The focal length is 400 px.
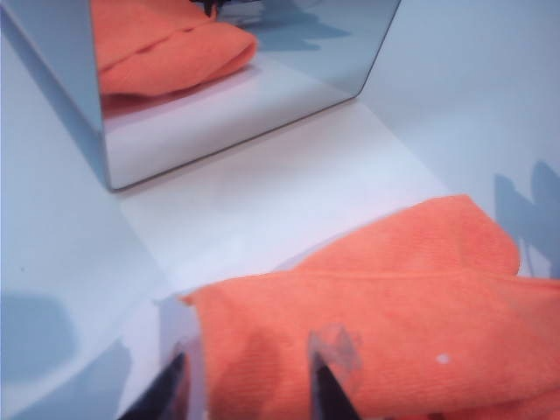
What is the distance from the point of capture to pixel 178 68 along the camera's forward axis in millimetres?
155

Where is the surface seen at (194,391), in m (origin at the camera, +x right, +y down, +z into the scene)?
(-0.038, 0.073, 0.162)

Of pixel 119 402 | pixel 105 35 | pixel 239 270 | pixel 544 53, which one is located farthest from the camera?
pixel 544 53

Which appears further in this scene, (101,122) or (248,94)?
(248,94)

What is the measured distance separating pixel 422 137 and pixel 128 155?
22.9 cm

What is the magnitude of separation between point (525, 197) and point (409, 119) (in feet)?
0.418

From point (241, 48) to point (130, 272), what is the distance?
108mm

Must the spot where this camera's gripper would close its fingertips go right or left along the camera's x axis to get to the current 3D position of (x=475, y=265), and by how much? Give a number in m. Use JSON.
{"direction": "right", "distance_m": 0.112}

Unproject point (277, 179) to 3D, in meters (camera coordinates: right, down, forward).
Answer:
(-0.006, -0.018, 0.233)

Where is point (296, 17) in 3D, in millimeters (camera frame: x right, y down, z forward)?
(4, -88, 182)

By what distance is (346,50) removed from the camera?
23.8 cm

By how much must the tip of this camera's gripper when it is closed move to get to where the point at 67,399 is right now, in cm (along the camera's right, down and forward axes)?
(-7.0, 3.0, 4.9)

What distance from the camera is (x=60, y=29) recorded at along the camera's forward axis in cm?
14.7

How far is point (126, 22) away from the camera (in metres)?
0.129

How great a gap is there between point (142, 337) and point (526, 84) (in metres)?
0.475

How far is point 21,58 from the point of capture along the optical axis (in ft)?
0.643

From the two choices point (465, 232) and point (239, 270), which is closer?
point (239, 270)

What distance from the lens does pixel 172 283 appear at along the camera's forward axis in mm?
180

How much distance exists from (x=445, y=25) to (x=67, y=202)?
408mm

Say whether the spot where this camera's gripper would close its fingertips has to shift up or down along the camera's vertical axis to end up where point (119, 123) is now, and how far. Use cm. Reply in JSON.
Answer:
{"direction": "up", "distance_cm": 7.2}

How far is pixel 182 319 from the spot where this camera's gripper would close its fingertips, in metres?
0.089

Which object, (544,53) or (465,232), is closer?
(465,232)

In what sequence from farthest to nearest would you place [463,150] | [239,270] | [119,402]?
1. [463,150]
2. [239,270]
3. [119,402]

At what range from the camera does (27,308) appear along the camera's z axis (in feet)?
0.495

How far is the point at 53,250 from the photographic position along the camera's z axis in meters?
0.164

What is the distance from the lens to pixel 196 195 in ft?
0.671

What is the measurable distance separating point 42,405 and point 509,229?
319 millimetres
